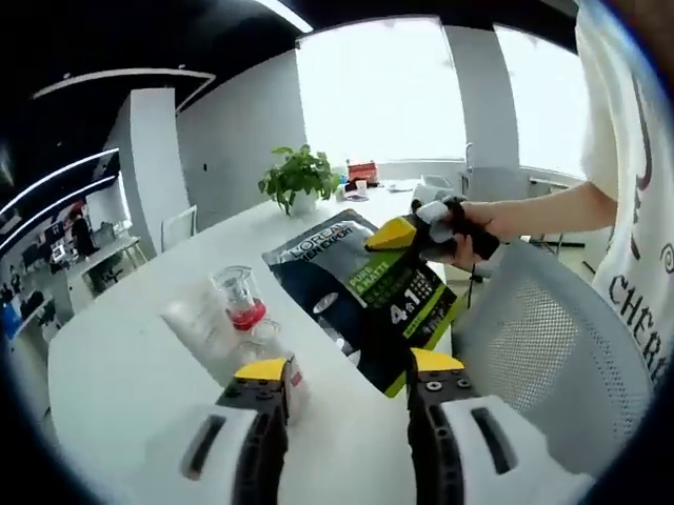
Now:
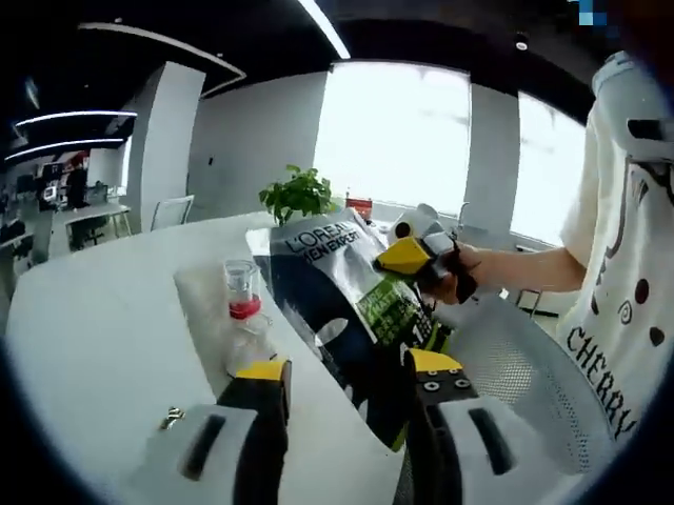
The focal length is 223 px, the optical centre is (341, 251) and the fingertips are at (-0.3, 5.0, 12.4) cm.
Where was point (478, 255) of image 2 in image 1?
[491, 209]
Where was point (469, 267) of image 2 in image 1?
[482, 225]
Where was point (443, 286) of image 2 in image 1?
[458, 248]
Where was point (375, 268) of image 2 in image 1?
[368, 251]
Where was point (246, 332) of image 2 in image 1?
[253, 345]
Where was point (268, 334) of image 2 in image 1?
[277, 341]
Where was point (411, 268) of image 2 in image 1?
[404, 243]
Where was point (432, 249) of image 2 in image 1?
[423, 220]
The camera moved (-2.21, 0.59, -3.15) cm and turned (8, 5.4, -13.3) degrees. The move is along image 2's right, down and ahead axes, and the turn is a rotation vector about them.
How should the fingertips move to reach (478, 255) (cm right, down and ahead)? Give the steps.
In image 1: (491, 209)
Lens distortion: too large to triangulate
Depth by eye ~ 24.0 cm
Right of the camera ~ 17.1 cm
Down from the camera ~ 0.4 cm
From the fingertips = (right, down, depth) - fingertips = (17.1, 0.4, 24.0) - (-0.3, 5.0, 12.4) = (17.4, -4.6, 11.6) cm
Between the fingers? no
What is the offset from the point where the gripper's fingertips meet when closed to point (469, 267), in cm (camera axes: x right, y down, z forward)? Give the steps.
In image 1: (482, 225)
Lens distortion: too large to triangulate
Depth by eye ~ 24.1 cm
Right of the camera ~ 15.7 cm
Down from the camera ~ 2.0 cm
From the fingertips = (right, down, depth) - fingertips = (15.7, 2.0, 24.1) - (-0.3, 5.0, 12.4) = (16.0, -3.0, 11.7) cm
Between the fingers? no
